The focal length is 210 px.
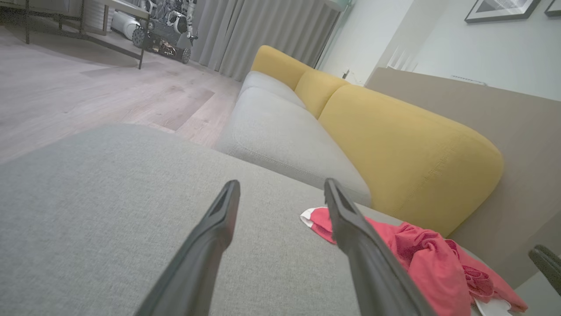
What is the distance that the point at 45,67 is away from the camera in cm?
115.3

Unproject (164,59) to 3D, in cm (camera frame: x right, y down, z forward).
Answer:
(-143.9, -134.8, 261.1)

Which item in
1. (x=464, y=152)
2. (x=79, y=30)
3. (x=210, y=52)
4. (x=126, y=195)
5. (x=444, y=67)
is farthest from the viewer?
(x=210, y=52)

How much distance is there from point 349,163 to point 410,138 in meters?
0.24

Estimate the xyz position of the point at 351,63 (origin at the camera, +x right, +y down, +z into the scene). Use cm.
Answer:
(74.3, -109.0, 222.3)

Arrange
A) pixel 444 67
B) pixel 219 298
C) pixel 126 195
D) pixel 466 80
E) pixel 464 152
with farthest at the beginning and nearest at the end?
pixel 444 67, pixel 466 80, pixel 464 152, pixel 126 195, pixel 219 298

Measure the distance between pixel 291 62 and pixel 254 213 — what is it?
8.953ft

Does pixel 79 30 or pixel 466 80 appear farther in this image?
pixel 79 30

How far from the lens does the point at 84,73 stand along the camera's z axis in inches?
51.55

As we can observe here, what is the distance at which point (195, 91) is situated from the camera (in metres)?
2.00

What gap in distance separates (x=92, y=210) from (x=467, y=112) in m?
1.28

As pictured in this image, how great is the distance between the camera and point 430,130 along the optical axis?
0.72m

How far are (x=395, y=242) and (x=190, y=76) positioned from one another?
269.5 cm

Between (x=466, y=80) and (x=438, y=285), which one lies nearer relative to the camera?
(x=438, y=285)

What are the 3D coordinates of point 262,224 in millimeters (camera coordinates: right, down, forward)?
(-26, 81, 308)

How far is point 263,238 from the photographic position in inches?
11.20

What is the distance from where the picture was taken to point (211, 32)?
317.6 centimetres

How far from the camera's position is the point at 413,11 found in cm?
159.0

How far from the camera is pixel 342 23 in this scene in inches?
115.50

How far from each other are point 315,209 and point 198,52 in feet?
12.13

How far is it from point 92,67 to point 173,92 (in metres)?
0.54

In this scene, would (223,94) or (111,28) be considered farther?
(111,28)

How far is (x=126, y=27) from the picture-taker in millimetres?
2535
